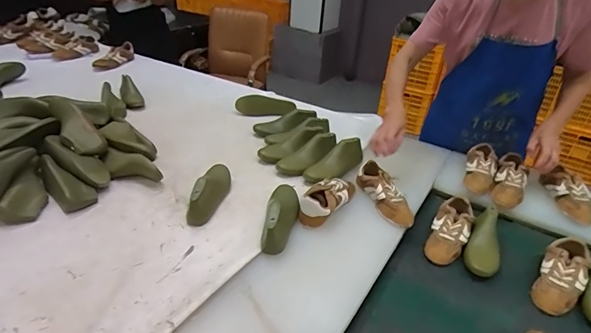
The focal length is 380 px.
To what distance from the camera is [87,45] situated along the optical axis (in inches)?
68.30

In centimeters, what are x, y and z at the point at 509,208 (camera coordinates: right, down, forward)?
(59.0, 11.7, 106.0)

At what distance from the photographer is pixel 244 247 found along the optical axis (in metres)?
0.81

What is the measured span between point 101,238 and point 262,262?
0.36 metres

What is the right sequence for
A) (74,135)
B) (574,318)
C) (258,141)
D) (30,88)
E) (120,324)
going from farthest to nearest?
(30,88) > (258,141) > (74,135) > (574,318) > (120,324)

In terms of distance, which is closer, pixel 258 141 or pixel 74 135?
pixel 74 135

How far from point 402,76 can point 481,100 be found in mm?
252

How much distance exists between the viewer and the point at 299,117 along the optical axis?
1296 mm

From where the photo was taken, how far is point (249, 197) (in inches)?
38.63

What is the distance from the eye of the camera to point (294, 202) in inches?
35.92

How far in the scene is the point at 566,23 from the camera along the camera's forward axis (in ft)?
3.38

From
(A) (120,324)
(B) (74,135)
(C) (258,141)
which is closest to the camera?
(A) (120,324)

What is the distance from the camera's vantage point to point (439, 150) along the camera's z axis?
4.236 ft

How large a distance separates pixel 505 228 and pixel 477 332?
0.46 metres

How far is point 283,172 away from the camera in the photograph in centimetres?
109.5

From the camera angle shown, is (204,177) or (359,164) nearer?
(204,177)

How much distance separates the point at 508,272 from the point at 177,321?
0.75 meters

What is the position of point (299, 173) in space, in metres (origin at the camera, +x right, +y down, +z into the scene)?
(0.012, 0.020, 1.098)

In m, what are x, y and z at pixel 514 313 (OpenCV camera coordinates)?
(0.453, 0.303, 0.790)

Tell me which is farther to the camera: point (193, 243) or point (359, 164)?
point (359, 164)

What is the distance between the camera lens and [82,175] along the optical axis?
93.9 centimetres

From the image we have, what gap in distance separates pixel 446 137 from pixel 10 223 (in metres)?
1.25

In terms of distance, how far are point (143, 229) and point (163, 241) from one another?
0.07 meters
